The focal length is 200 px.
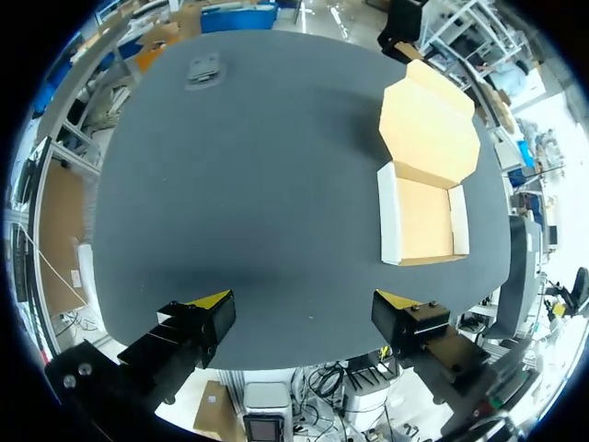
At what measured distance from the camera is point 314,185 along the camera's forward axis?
0.263 metres

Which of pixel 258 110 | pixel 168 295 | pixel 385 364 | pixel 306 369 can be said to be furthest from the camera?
pixel 385 364

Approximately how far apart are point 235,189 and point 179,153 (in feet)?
0.358

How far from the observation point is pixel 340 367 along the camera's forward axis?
2.865ft

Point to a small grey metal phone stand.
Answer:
(203, 69)

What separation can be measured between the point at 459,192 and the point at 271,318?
0.411 metres

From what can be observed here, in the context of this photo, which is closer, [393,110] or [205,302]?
[205,302]

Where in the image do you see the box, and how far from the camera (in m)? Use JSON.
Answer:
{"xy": [424, 216], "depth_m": 0.303}

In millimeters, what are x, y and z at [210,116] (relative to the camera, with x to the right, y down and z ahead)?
(-145, -174, 241)

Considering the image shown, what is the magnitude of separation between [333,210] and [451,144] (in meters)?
0.258

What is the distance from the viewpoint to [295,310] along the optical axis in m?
0.240

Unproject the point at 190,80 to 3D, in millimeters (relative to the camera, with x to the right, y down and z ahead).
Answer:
(-210, -276, 237)

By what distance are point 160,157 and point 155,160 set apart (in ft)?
0.035

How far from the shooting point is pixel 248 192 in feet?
0.798

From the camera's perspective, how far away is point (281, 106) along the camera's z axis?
0.267m

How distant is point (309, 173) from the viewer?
10.37 inches

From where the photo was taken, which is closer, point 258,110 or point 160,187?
point 160,187

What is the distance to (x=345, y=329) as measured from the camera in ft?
0.822

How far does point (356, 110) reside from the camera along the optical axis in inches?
11.67
